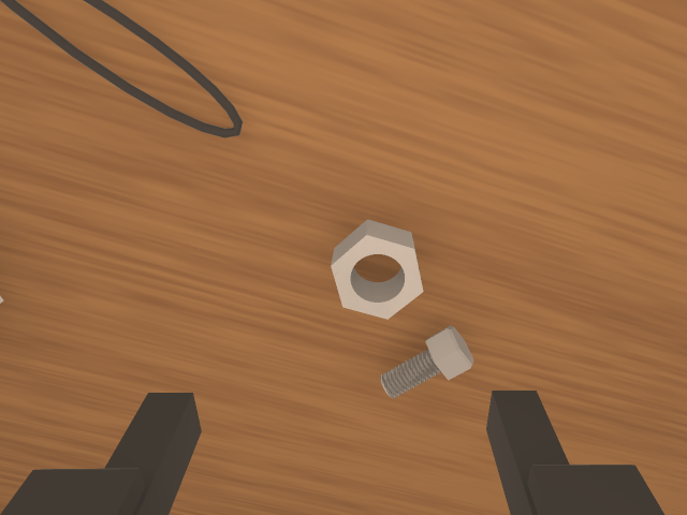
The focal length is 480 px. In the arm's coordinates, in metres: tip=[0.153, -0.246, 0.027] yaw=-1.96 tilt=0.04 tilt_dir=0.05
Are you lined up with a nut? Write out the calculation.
Nut: pixel (377, 292)
Going straight down, the gripper lands at: (353, 300)
Gap right in the picture ≈ 0.009 m
Gap up in the picture ≈ -0.002 m
Picture right, in the arm's axes = (cos(yaw), sin(yaw)) = (cos(-1.96), sin(-1.96)) = (-0.379, -0.925)
Picture up, in the arm's axes = (-sin(yaw), cos(yaw)) = (0.925, -0.379)
Move = gap right × picture right + gap up × picture up = 0.009 × (-0.379, -0.925) + (-0.002) × (0.925, -0.379) = (-0.005, -0.008) m
Target = tip + move = (0.153, -0.246) + (-0.005, -0.008) = (0.148, -0.254) m
Distance to move = √((-0.005)² + (-0.008)²) = 0.009 m
Lined up (within 0.02 m)? 0.009 < 0.02, so yes
